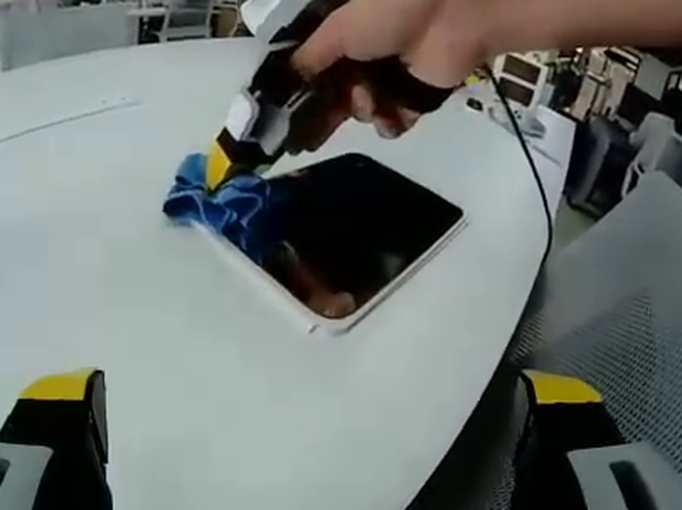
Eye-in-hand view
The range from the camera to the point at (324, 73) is 0.21 m.
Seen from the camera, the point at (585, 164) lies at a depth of 2.41 m.
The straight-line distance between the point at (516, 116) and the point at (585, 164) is 2.31 m.
